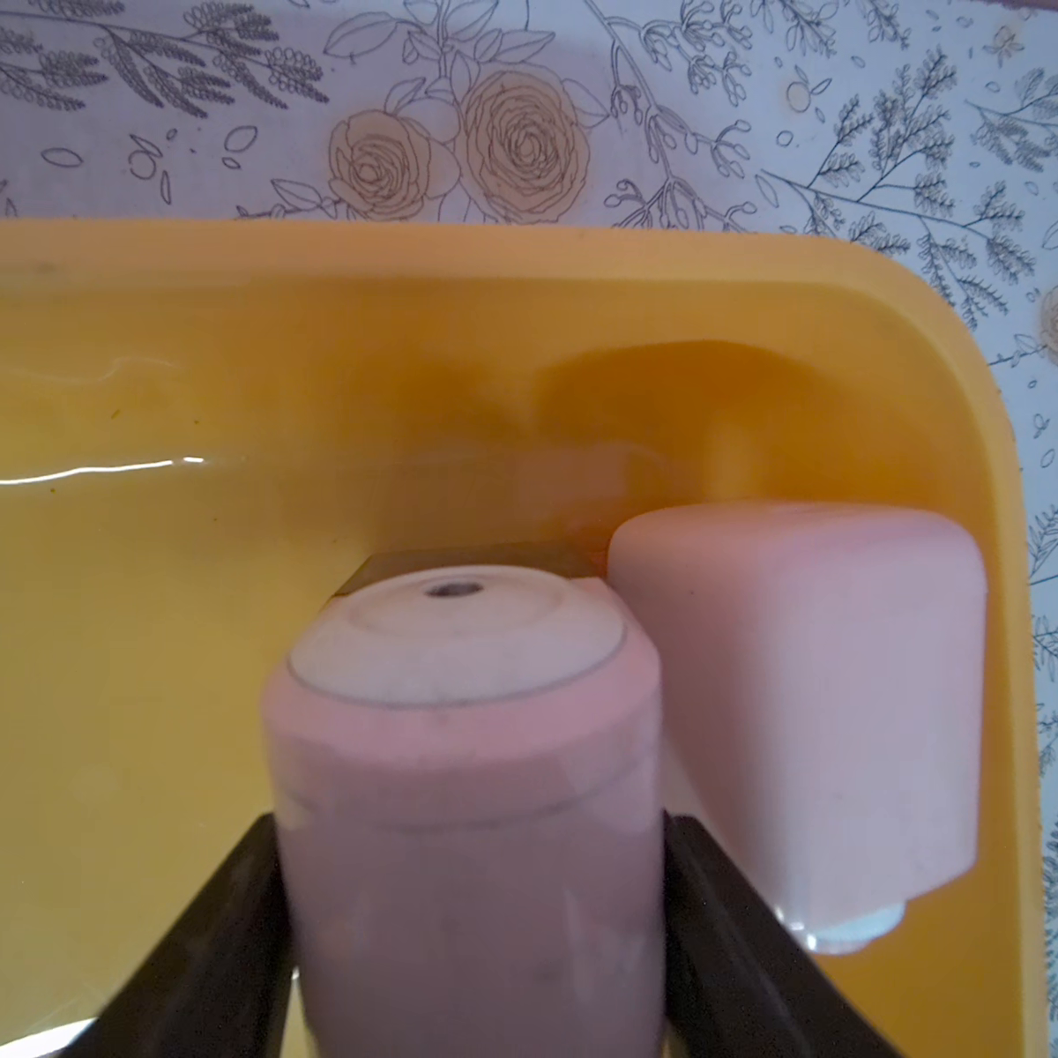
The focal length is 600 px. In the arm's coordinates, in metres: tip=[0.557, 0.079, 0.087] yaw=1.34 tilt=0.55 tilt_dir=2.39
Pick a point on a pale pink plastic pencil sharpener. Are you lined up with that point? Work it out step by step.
Pale pink plastic pencil sharpener: at (462, 778)
Going straight down, the gripper lands at: (395, 721)
Offset right in the image ≈ -0.010 m (measured parallel to the ground, though from here the point appears right of the landing spot)
Offset up in the image ≈ 0.024 m (measured parallel to the ground, though from here the point appears below the landing spot)
Image right, in the arm's axes = (cos(yaw), sin(yaw)) = (cos(1.34), sin(1.34)) = (0.229, 0.973)
Image up, in the arm's axes = (-sin(yaw), cos(yaw)) = (-0.973, 0.229)
Move = offset right · image right + offset up · image up = -0.010 · (0.229, 0.973) + 0.024 · (-0.973, 0.229) = (-0.026, -0.004) m
New position = tip + move = (0.557, 0.079) + (-0.026, -0.004) = (0.531, 0.075) m
Length of the move = √((-0.026)² + (-0.004)²) = 0.026 m
Lined up (within 0.02 m)? 0.026 ≥ 0.02, so no
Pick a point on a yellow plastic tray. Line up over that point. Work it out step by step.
Yellow plastic tray: at (179, 247)
Going straight down, the gripper lands at: (395, 721)
Offset right in the image ≈ -0.042 m
Offset up in the image ≈ 0.084 m
Image right, in the arm's axes = (cos(yaw), sin(yaw)) = (cos(1.34), sin(1.34)) = (0.229, 0.973)
Image up, in the arm's axes = (-sin(yaw), cos(yaw)) = (-0.973, 0.229)
Move = offset right · image right + offset up · image up = -0.042 · (0.229, 0.973) + 0.084 · (-0.973, 0.229) = (-0.091, -0.022) m
New position = tip + move = (0.557, 0.079) + (-0.091, -0.022) = (0.466, 0.057) m
Length of the move = √((-0.091)² + (-0.022)²) = 0.094 m
Lined up before the move (within 0.02 m)? 0.094 ≥ 0.02, so no
